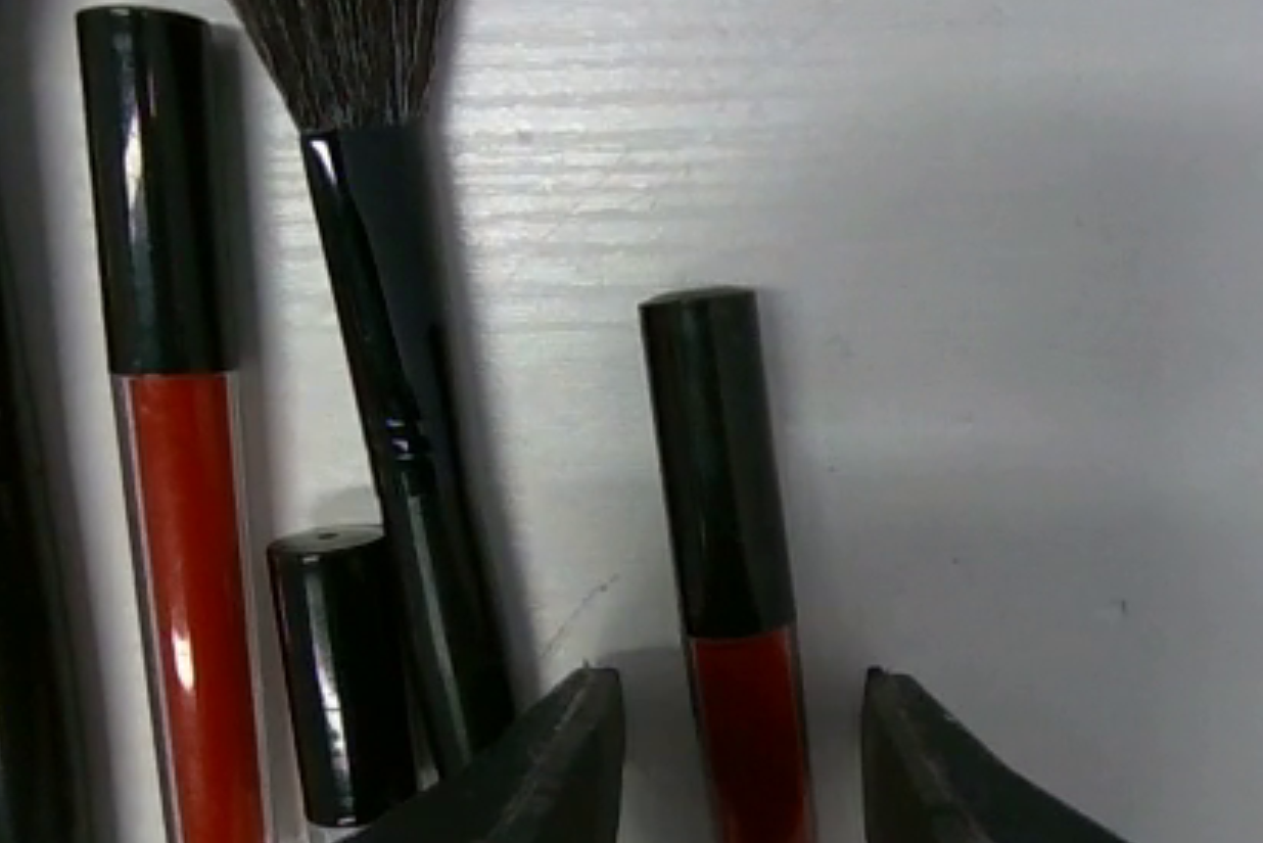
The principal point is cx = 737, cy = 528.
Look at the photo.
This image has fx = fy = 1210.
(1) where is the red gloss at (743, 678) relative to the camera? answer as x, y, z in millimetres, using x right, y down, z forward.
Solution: (1, 17, 137)
